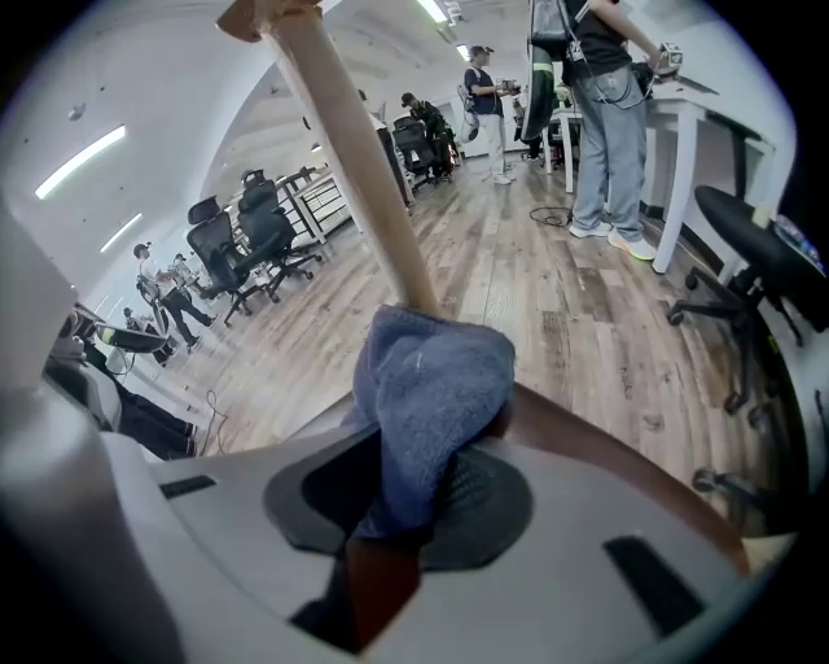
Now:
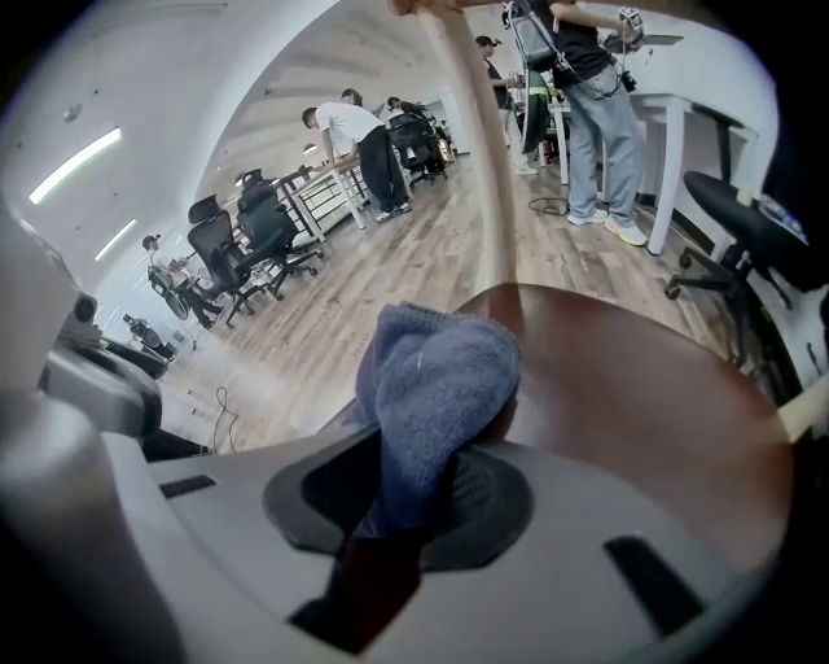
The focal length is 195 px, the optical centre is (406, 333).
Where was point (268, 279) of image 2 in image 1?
[268, 279]
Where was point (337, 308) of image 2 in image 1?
[327, 315]
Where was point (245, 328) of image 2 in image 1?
[242, 329]
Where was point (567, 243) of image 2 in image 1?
[566, 258]
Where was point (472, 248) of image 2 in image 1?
[465, 260]
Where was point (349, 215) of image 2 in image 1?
[349, 218]
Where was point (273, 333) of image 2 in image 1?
[266, 337]
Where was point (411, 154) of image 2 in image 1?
[415, 158]
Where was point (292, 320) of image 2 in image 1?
[284, 325]
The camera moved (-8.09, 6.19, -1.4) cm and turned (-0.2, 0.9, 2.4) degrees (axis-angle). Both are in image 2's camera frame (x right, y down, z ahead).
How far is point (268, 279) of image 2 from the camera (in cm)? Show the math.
Match in image 1: (268, 279)
Lens distortion: too large to triangulate
Depth ~ 209.8 cm
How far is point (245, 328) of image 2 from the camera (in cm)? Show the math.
Match in image 1: (242, 329)
Lens distortion: too large to triangulate
Depth ~ 151.5 cm
